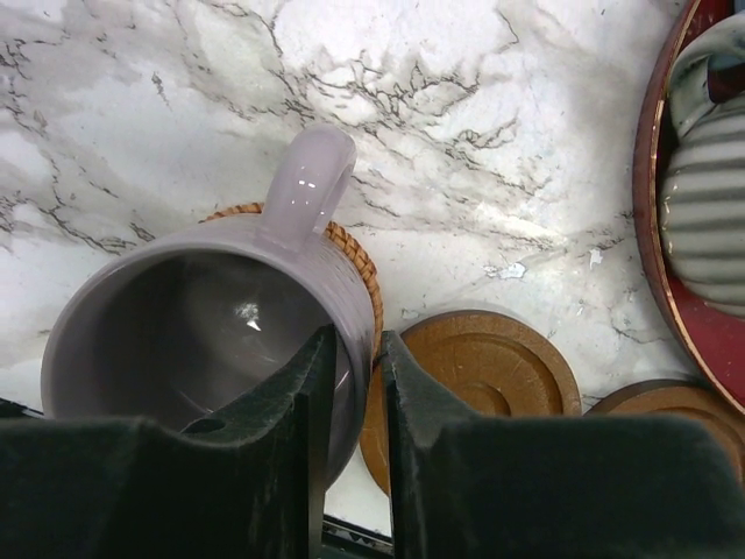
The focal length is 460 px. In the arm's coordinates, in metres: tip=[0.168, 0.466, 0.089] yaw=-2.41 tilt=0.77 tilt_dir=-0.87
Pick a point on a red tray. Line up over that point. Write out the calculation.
Red tray: at (712, 337)
Where the gripper would land: (358, 342)
Error right in the picture ≈ 0.177 m
Error up in the picture ≈ -0.019 m
Picture right, in the arm's axes = (cos(yaw), sin(yaw)) = (cos(-2.41), sin(-2.41)) = (-0.744, -0.668)
Picture up, in the arm's axes = (-sin(yaw), cos(yaw)) = (0.668, -0.744)
Move = error right × picture right + error up × picture up = 0.177 × (-0.744, -0.668) + (-0.019) × (0.668, -0.744) = (-0.144, -0.104) m
New position = tip + move = (0.168, 0.466) + (-0.144, -0.104) = (0.024, 0.362) m
Distance to move = √((-0.144)² + (-0.104)²) = 0.178 m
Lined up before moving (within 0.02 m)? 0.178 ≥ 0.02, so no
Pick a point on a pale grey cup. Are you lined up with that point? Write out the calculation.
Pale grey cup: at (702, 200)
Where the gripper would land: (358, 342)
Error right in the picture ≈ 0.130 m
Error up in the picture ≈ 0.046 m
Picture right, in the arm's axes = (cos(yaw), sin(yaw)) = (cos(-2.41), sin(-2.41)) = (-0.744, -0.668)
Picture up, in the arm's axes = (-sin(yaw), cos(yaw)) = (0.668, -0.744)
Move = error right × picture right + error up × picture up = 0.130 × (-0.744, -0.668) + 0.046 × (0.668, -0.744) = (-0.066, -0.121) m
New position = tip + move = (0.168, 0.466) + (-0.066, -0.121) = (0.102, 0.345) m
Distance to move = √((-0.066)² + (-0.121)²) = 0.138 m
Lined up (within 0.02 m)? 0.138 ≥ 0.02, so no
